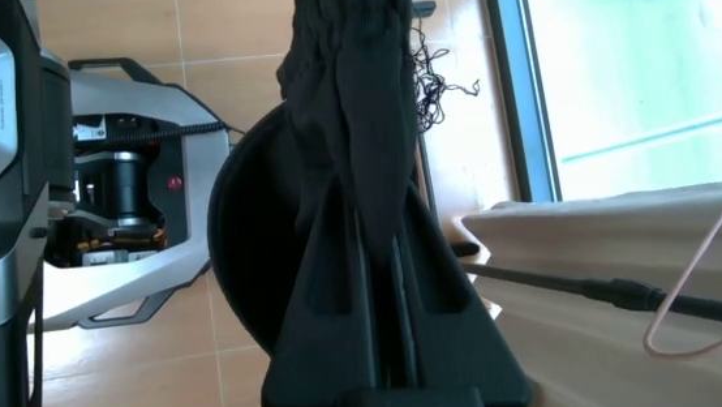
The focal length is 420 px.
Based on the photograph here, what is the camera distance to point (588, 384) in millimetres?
896

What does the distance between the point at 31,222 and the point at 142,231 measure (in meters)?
0.678

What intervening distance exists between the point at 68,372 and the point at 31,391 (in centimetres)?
100.7

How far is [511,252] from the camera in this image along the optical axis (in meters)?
1.162

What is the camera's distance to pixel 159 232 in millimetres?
1004

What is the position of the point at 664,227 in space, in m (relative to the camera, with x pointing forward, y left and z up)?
(0.681, -0.476, -0.038)

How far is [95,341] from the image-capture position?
1135 millimetres

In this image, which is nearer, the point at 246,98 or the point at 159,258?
the point at 159,258

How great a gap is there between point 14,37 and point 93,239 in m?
0.775

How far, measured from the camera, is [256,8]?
1273 millimetres

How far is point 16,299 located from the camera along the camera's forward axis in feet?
1.038

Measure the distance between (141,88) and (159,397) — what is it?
2.779ft

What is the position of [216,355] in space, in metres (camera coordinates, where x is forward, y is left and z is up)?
(1.190, 0.416, -0.438)

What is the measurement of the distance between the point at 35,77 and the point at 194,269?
0.636 meters

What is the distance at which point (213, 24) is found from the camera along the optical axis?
124.5 centimetres

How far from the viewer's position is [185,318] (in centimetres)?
118.3

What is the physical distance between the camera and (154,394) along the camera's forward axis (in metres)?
1.151

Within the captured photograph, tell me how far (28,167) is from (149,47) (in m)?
1.032

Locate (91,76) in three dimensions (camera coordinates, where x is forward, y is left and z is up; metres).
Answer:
(0.953, 0.641, 0.303)

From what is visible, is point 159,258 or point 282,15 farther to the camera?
point 282,15
